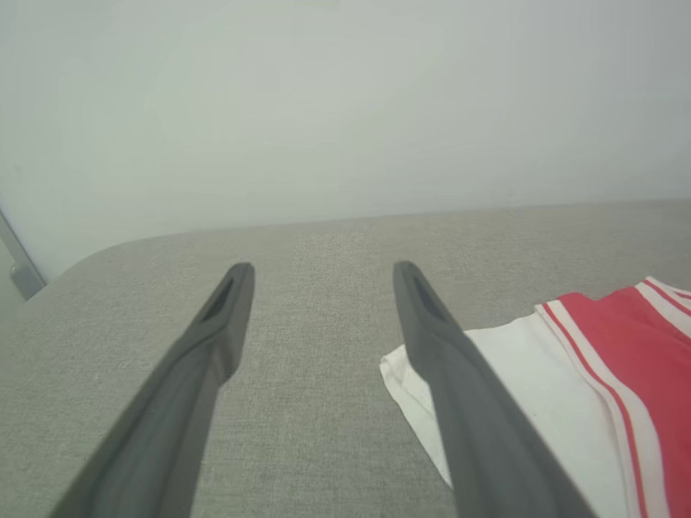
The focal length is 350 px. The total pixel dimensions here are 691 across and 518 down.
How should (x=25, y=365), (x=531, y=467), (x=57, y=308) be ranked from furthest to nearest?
(x=57, y=308), (x=25, y=365), (x=531, y=467)

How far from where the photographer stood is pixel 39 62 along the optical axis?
530 mm

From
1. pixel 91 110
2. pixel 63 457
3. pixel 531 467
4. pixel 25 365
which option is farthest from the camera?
pixel 91 110

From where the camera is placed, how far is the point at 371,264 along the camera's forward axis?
0.35 m

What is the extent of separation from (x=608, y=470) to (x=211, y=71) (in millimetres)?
642

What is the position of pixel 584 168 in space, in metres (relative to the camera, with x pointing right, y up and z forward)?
(0.410, 0.156, 0.599)

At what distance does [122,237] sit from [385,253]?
0.61 meters

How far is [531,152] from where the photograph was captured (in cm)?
58.8

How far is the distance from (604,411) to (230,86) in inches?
23.74

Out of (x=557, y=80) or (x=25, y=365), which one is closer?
(x=25, y=365)

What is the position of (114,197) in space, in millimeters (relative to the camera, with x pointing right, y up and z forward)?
(-451, 120, 662)

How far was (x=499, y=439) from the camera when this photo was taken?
0.194 feet

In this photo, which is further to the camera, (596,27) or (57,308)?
(596,27)

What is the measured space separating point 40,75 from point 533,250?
2.555 feet

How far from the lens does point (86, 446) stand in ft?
0.70

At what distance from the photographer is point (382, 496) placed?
6.97 inches

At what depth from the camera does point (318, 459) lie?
19.5 cm

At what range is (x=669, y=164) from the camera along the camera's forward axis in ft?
1.92

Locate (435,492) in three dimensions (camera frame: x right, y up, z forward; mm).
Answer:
(44, -116, 176)

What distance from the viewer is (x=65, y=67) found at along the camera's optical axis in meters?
0.54

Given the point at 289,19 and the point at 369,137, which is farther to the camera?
the point at 369,137

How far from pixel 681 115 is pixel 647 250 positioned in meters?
0.41

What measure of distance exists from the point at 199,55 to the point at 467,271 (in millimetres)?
513
